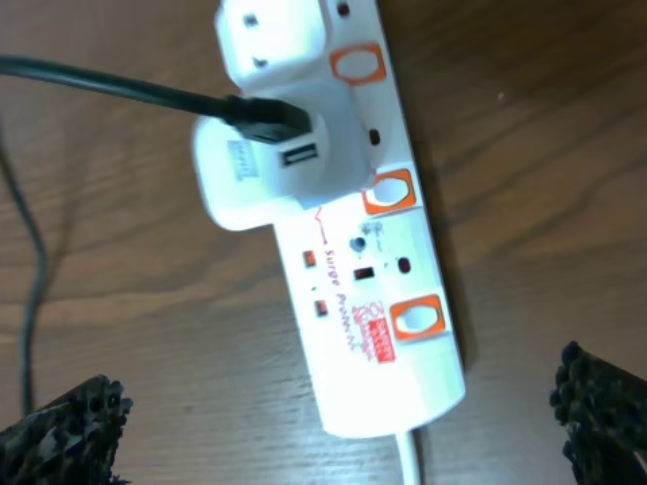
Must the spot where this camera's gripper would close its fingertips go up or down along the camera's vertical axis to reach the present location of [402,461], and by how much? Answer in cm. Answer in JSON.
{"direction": "down", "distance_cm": 6.6}

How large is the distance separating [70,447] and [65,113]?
0.773 feet

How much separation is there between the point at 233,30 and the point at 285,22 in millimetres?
24

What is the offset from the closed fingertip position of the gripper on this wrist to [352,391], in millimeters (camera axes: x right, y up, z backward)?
(13, -31, -96)

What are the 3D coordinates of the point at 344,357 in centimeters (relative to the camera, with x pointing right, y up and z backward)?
(0.9, -5.0, -19.2)

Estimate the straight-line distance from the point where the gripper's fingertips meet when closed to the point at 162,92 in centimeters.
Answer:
8.3

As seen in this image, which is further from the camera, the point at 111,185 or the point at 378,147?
the point at 111,185

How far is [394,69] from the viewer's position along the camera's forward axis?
200 mm

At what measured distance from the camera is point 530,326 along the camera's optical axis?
0.634 feet

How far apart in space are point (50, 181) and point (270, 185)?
0.588ft

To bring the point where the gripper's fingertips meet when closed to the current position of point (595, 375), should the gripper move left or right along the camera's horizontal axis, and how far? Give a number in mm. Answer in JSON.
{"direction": "right", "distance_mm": 53}

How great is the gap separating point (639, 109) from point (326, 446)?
0.208 metres

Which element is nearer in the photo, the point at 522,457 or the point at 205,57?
the point at 522,457

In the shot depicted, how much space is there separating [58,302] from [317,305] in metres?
0.178

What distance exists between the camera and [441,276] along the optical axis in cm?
18.9

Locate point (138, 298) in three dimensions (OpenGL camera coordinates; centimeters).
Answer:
(-10.7, -3.2, -25.1)

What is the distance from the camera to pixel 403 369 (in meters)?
0.184

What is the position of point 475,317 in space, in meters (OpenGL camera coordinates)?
(0.069, -0.034, -0.200)

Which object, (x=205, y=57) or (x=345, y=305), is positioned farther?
(x=205, y=57)

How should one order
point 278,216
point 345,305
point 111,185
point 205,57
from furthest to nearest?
point 111,185
point 205,57
point 345,305
point 278,216

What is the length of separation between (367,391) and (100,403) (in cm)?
12.3

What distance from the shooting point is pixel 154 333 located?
0.250 metres

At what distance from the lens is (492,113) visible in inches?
7.48

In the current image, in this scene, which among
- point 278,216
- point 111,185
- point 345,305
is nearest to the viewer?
point 278,216

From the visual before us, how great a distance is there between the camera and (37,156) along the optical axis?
0.865ft

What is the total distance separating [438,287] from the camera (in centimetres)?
18.6

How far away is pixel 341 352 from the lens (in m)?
0.192
